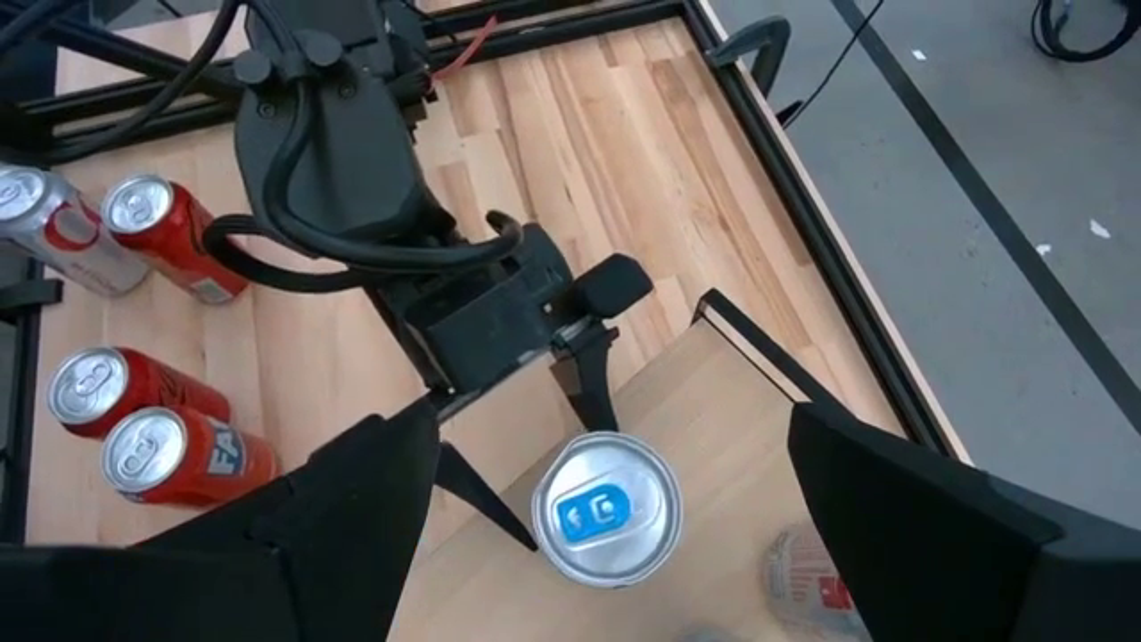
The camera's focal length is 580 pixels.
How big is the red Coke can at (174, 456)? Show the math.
Actual span ≈ 12.2 cm
Opposite edges: (102, 456), (275, 456)
Span in pixels = 275 − 102 = 173 px
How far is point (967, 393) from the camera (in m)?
1.374
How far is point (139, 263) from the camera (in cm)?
54.3
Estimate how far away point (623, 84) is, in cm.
64.8
